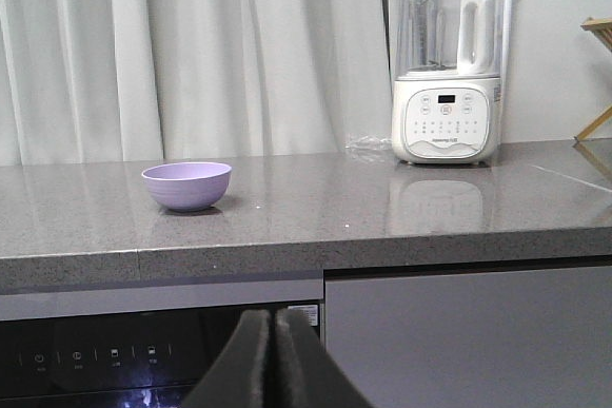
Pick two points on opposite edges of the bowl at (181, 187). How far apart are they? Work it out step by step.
True span ≈ 11.6 cm
Endpoints: (146, 187), (228, 187)
Span in the image = 228 − 146 = 82 px
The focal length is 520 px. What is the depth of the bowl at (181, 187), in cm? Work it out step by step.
Distance = focal length × true span / span in the image = 520 × 11.6 / 82 = 73.6 cm
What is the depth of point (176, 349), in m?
0.679
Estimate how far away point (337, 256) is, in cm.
63.4
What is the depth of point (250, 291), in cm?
66.2
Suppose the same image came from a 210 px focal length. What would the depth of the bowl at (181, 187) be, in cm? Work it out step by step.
Distance = focal length × true span / span in the image = 210 × 11.6 / 82 = 29.7 cm
